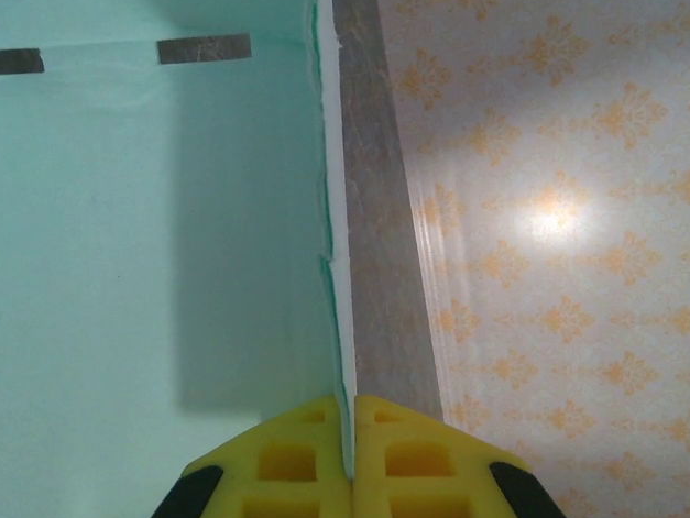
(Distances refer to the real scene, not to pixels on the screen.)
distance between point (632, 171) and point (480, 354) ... 0.27 meters
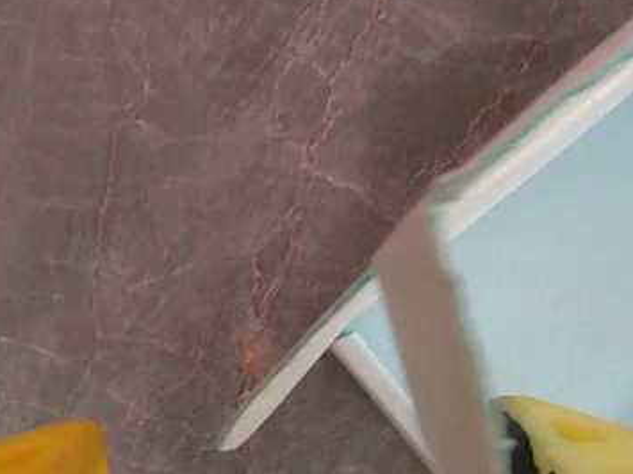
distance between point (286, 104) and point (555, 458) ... 0.18 meters
